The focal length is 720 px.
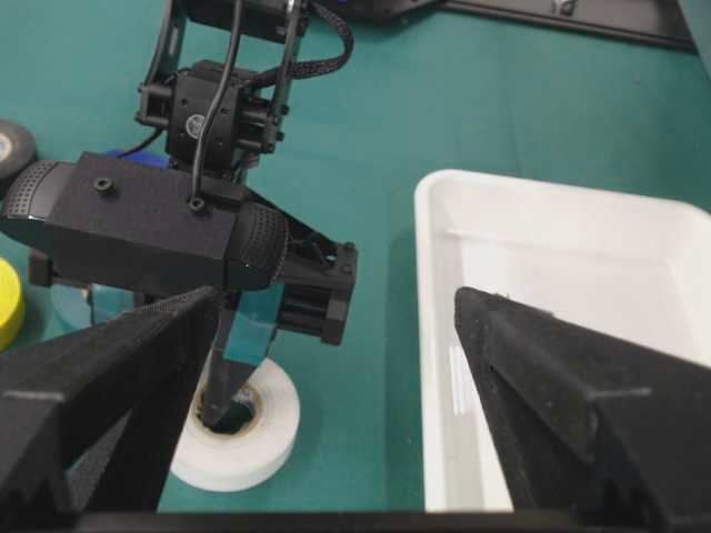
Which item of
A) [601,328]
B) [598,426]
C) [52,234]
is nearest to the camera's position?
[598,426]

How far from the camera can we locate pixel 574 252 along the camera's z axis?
0.513 meters

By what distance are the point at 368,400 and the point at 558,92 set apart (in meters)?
0.386

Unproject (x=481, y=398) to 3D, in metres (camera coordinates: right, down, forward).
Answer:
(0.025, 0.024, 0.142)

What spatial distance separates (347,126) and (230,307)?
1.071ft

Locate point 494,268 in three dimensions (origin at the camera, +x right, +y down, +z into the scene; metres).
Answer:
(0.097, -0.006, 0.491)

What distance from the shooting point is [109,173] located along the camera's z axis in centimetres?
23.8

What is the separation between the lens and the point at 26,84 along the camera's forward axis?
539 millimetres

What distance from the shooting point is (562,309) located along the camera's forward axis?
476mm

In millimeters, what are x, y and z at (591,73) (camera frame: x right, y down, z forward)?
(227, -194, 686)

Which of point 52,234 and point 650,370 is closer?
point 650,370

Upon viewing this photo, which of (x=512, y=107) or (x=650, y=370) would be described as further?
(x=512, y=107)

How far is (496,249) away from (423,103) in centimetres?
16.9

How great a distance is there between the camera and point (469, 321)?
14.7 cm

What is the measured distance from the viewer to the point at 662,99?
26.69 inches

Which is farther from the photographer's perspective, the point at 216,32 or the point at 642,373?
the point at 216,32

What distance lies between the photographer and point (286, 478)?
0.369m

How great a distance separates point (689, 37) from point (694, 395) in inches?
30.96

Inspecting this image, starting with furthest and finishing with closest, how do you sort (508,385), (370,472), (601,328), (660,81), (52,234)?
1. (660,81)
2. (601,328)
3. (370,472)
4. (52,234)
5. (508,385)

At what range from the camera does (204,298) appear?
0.142 meters

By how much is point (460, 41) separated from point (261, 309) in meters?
0.492

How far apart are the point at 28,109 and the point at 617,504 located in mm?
534

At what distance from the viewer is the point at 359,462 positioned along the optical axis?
381mm
